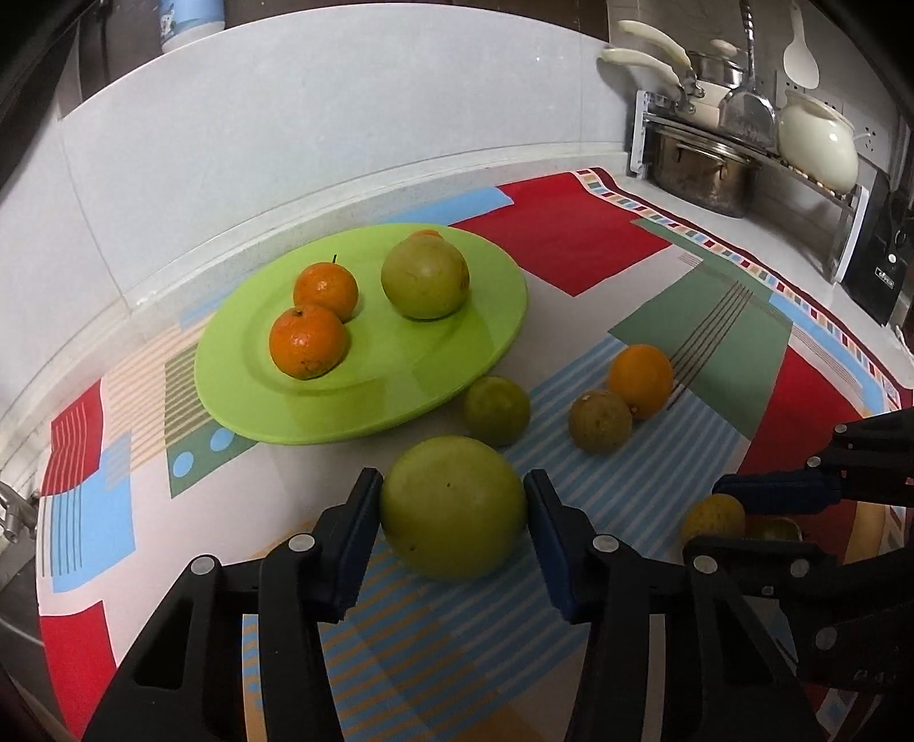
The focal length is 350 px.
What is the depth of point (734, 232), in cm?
33.6
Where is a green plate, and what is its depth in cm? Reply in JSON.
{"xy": [401, 367], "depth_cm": 18.1}
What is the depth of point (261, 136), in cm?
20.0
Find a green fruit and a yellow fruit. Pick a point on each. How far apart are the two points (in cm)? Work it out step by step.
Green fruit: at (452, 500), depth ≈ 9.2 cm
Yellow fruit: at (718, 513), depth ≈ 9.6 cm
Difference in the image plane ≈ 9.9 cm
Depth difference = 9.6 − 9.2 = 0.4 cm
Total distance = √(difference in the image plane² + depth difference²) = √(9.9² + 0.4²) = 9.9 cm
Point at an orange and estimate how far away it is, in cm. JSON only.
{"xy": [639, 377], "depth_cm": 13.9}
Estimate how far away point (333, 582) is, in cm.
6.7
